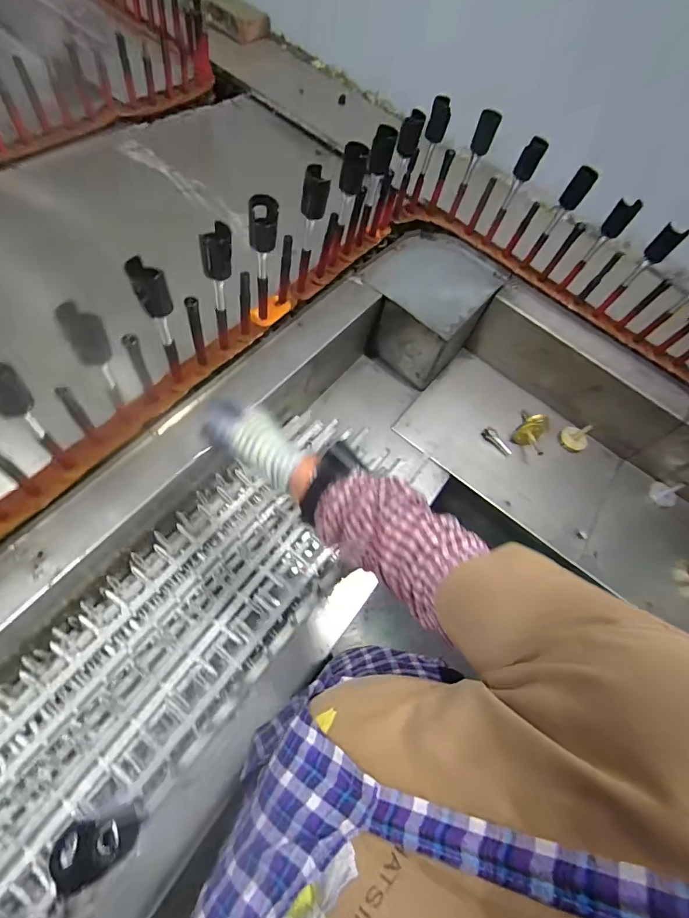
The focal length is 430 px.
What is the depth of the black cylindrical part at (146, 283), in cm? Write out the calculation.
Endpoints: (137, 255), (163, 318)
True size ≈ 8.6 cm
Size in the image = sqrt((163 - 137)^2 + (318 - 255)^2) = 68 px
Depth = focal length * true size / size in the image = 430 * 8.6 / 68 = 54.4 cm
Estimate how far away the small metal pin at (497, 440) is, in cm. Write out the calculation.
Endpoints: (482, 430), (512, 453)
True size ≈ 9.3 cm
Size in the image = sqrt((512 - 482)^2 + (453 - 430)^2) = 38 px
Depth = focal length * true size / size in the image = 430 * 9.3 / 38 = 105.2 cm
